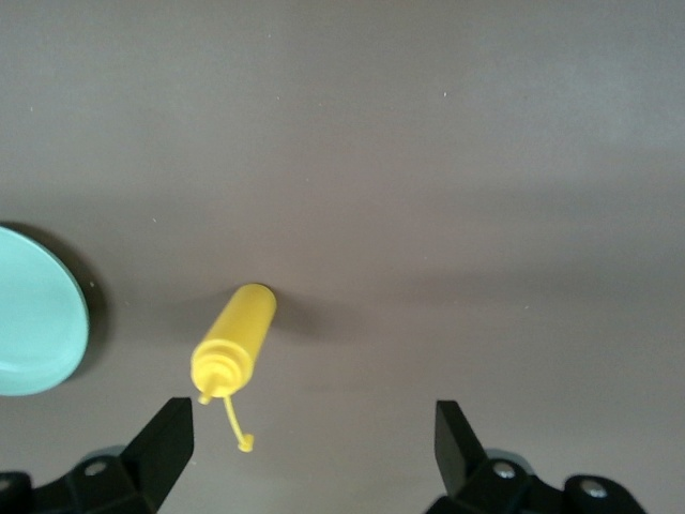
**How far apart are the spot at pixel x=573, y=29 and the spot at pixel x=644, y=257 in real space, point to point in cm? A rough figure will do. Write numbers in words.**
twenty-five centimetres

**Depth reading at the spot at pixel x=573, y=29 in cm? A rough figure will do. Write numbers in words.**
thirty-eight centimetres

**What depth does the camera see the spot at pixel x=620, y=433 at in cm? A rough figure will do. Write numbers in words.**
fifty-one centimetres

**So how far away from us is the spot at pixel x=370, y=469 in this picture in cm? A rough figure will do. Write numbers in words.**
fifty-three centimetres

